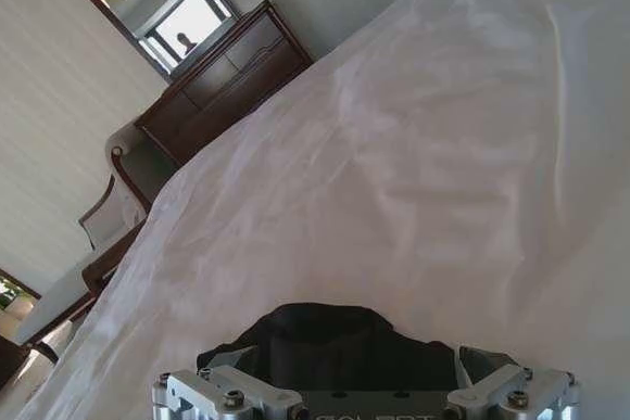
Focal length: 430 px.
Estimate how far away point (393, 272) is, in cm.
31.8
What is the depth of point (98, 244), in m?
3.506
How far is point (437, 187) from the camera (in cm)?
35.3
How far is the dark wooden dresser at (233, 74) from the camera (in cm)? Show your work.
True size ≈ 113.2 cm
Opposite edges: (152, 139), (289, 30)
Apparent size = sqrt((289 - 152)^2 + (139 - 30)^2) = 175 px
Distance = focal length * true size / apparent size = 430 * 113.2 / 175 = 278.1 cm
